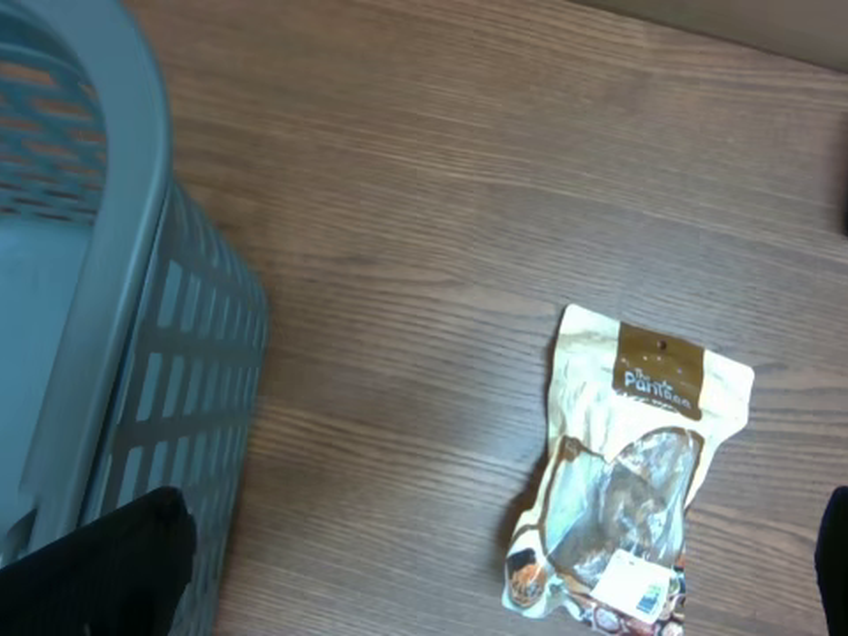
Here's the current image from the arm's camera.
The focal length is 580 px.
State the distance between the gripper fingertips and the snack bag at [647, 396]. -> Straight-line range from the fingertips to the snack bag at [647, 396]: 34.0 centimeters.
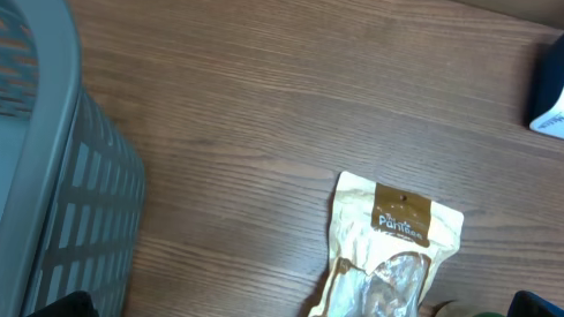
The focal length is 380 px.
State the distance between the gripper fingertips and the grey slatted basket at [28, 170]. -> Straight-line range from the fingertips to the grey slatted basket at [28, 170]: 12.5 centimeters.
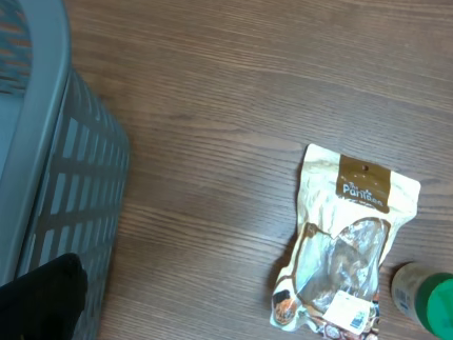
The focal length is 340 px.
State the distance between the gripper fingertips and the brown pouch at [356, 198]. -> Straight-line range from the fingertips to the brown pouch at [356, 198]: 33.8 centimeters.
